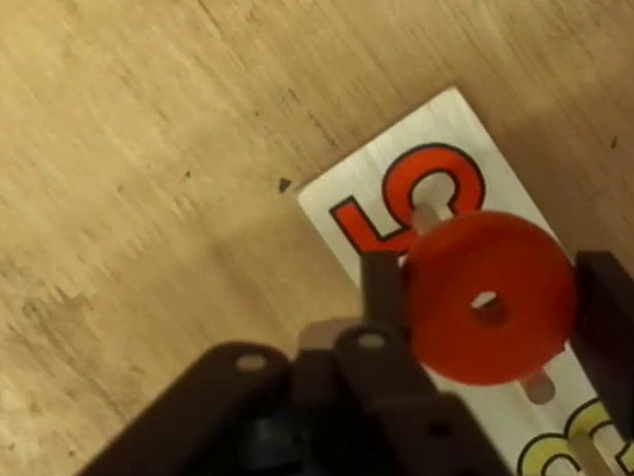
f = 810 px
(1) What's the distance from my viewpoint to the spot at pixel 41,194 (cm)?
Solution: 23.6 cm
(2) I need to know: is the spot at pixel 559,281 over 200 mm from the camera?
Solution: no
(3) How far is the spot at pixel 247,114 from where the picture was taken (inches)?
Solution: 9.0 in
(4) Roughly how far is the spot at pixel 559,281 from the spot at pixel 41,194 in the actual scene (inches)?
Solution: 5.9 in
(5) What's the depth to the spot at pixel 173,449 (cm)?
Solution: 10.1 cm
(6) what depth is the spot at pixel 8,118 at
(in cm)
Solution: 23.2 cm
